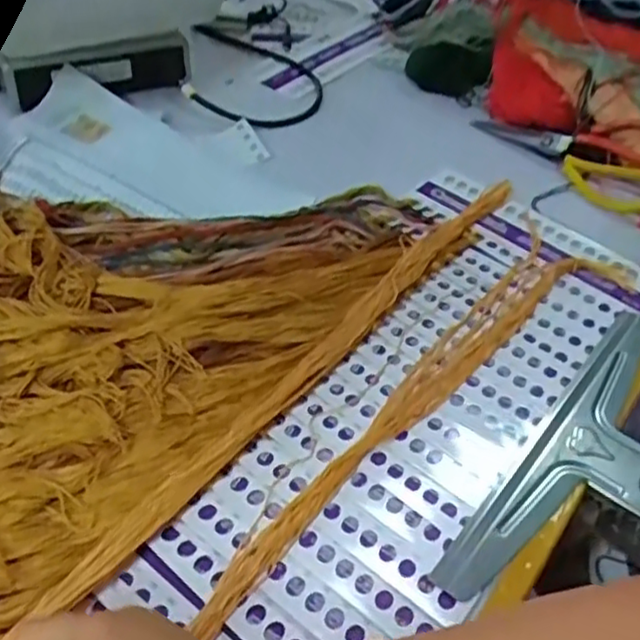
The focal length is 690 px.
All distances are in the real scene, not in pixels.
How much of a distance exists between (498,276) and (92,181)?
1.195ft

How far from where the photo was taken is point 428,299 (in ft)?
1.786

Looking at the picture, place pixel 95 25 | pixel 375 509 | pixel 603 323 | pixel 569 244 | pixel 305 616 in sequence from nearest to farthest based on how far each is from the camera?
pixel 305 616 < pixel 375 509 < pixel 603 323 < pixel 569 244 < pixel 95 25

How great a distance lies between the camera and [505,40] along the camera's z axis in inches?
30.25

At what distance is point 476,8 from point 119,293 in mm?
536

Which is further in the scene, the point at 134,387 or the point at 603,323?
the point at 603,323

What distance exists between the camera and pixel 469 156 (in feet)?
2.653

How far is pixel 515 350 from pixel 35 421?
0.336 m

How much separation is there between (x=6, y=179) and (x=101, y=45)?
7.59 inches

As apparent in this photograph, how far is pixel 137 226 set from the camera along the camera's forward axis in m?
0.560

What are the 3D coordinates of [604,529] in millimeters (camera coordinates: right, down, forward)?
(194, 143, 467)

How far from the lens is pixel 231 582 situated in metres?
0.364

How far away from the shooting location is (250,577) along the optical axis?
14.61 inches

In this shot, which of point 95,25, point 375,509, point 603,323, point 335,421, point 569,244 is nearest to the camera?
point 375,509

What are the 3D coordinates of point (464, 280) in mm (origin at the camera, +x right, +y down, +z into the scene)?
(119, -33, 564)

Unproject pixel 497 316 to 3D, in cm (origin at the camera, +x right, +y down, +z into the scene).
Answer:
(14.1, -0.3, 54.4)

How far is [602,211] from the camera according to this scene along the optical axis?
26.29 inches

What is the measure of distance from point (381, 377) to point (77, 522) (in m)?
0.220

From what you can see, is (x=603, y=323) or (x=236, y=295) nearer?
(x=236, y=295)

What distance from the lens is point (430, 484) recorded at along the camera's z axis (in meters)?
0.428

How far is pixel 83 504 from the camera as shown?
38.4 centimetres

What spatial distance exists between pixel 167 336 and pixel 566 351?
295 mm

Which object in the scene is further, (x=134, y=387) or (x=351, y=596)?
(x=134, y=387)
